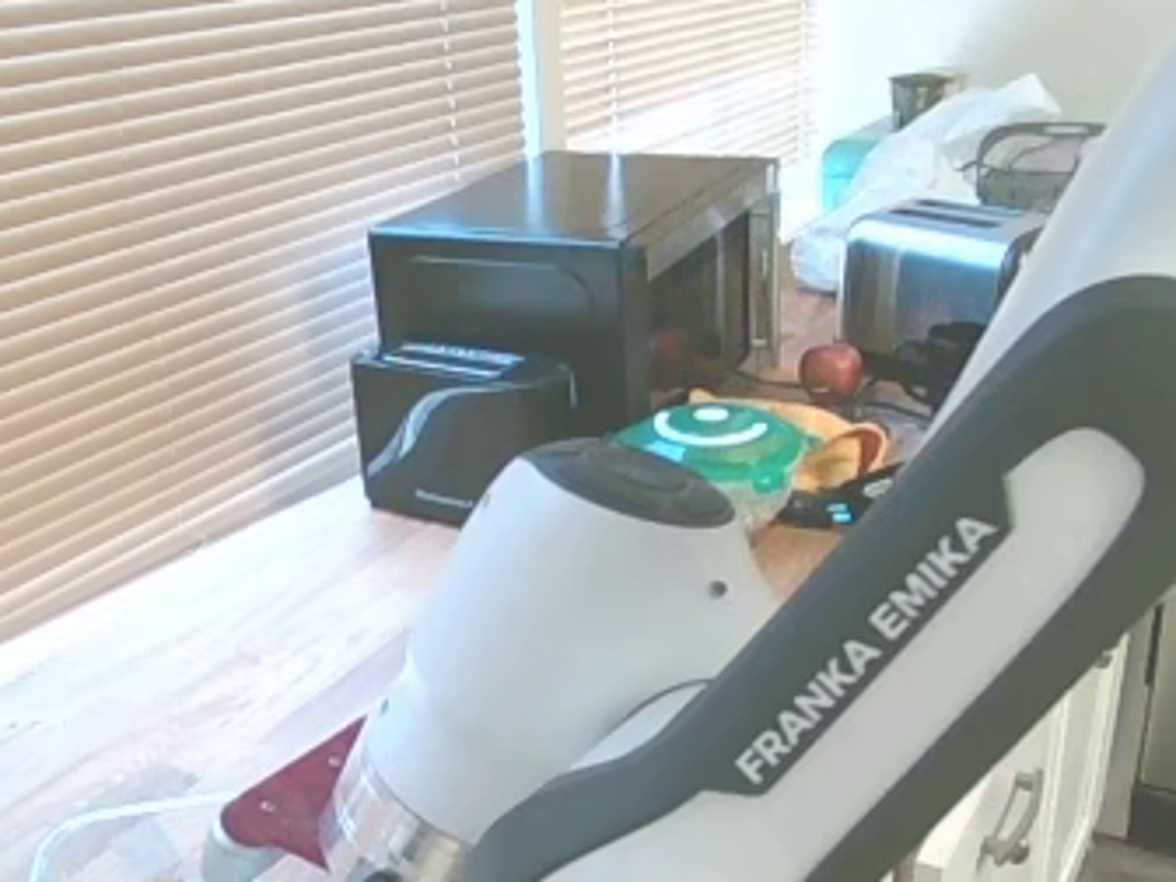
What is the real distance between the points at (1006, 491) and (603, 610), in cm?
14.6
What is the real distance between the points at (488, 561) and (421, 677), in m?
0.049
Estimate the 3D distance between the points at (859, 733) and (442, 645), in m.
0.164
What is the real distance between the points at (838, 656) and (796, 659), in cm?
1.0
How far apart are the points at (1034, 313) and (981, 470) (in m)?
0.044
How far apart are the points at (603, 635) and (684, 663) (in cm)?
3.0
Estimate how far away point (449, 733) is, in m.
0.450
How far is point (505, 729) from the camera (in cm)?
43.9
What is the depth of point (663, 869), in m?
0.341
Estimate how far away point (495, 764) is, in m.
0.449
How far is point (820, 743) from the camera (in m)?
0.326
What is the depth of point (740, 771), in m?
0.333
